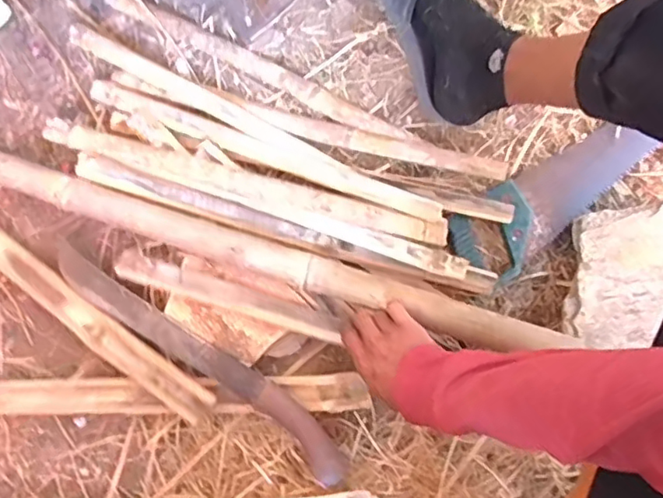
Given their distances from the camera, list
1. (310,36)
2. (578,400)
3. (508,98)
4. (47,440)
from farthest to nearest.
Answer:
1. (310,36)
2. (47,440)
3. (508,98)
4. (578,400)

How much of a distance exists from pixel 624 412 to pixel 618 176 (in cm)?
44.9

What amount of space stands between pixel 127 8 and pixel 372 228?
17.09 inches

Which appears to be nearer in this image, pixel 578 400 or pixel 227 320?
pixel 578 400

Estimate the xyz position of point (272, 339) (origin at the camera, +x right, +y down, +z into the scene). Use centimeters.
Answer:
(-6.7, 10.4, 67.7)

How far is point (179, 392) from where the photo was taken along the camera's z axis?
65.6cm

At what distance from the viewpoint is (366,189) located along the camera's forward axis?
678mm

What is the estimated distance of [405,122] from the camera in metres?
0.73

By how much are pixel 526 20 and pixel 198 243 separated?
0.48m

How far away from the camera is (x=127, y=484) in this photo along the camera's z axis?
67.4 cm

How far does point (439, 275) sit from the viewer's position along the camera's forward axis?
2.161 ft

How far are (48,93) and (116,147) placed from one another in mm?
161

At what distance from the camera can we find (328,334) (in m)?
0.66

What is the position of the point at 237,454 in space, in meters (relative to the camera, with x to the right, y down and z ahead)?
(-0.108, 0.236, 0.680)

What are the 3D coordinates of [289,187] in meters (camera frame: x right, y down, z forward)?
(-0.048, -0.069, 0.673)

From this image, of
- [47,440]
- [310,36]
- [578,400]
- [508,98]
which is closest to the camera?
[578,400]

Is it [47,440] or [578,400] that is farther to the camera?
[47,440]

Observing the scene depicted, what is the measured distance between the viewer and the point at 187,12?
78.0cm

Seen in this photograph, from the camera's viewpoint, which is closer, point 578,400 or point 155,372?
point 578,400

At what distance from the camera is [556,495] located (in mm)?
639

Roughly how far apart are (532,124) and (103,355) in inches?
22.71

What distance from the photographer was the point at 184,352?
2.185 ft

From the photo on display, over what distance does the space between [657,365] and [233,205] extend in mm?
473
